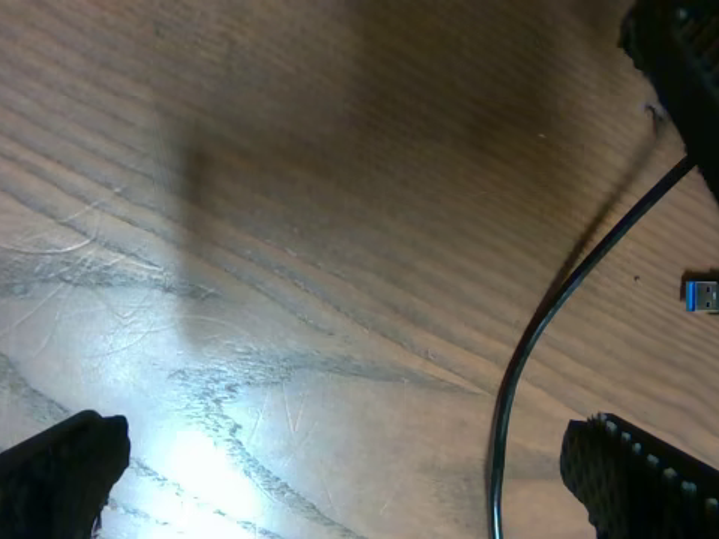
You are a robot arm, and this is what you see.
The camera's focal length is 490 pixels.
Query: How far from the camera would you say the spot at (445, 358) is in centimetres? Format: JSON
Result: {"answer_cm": 18.6}
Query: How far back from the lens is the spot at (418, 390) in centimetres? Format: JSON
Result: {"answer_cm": 18.6}
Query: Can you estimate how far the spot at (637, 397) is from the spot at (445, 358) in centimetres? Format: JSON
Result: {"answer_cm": 8.9}
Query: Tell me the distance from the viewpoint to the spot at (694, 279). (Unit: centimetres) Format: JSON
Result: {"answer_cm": 20.2}
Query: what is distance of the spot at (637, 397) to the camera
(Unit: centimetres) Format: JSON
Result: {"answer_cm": 20.6}
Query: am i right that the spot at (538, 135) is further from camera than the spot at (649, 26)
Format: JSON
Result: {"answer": true}
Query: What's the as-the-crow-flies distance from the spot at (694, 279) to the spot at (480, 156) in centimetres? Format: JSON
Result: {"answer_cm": 10.8}
